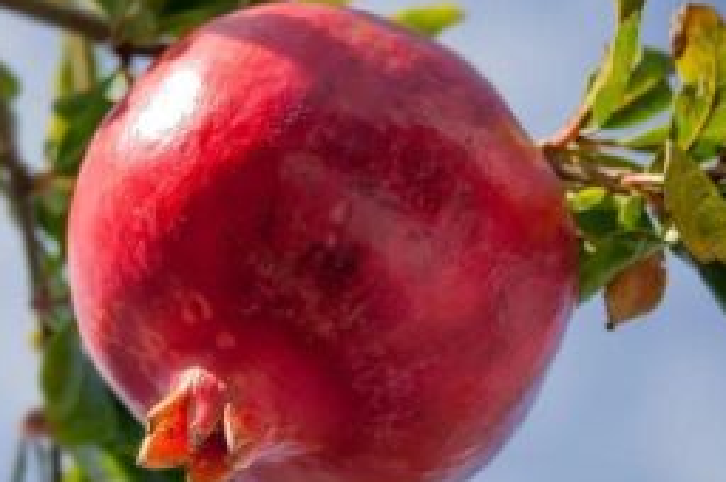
1. please estimate depth for the yellowing leaf @ (713, 80)
In centimetres, please. A rough figure will do. Just the number.
36
2. Can the hand, opened 16 centimetres, get around the red pomegranate @ (319, 259)? Yes or no?
Yes.
